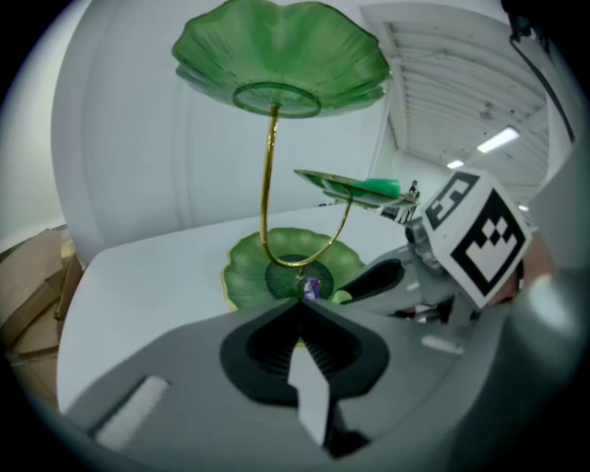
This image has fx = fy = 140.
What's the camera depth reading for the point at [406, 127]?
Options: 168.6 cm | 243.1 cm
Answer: 243.1 cm
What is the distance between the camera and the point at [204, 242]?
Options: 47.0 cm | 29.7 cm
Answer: 29.7 cm
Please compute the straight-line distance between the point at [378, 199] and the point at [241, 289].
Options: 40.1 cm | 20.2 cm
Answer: 20.2 cm
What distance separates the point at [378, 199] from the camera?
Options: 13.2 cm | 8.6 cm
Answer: 13.2 cm
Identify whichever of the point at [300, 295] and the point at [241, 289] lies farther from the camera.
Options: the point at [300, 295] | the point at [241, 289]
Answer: the point at [300, 295]
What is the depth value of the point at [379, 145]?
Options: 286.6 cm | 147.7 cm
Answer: 147.7 cm
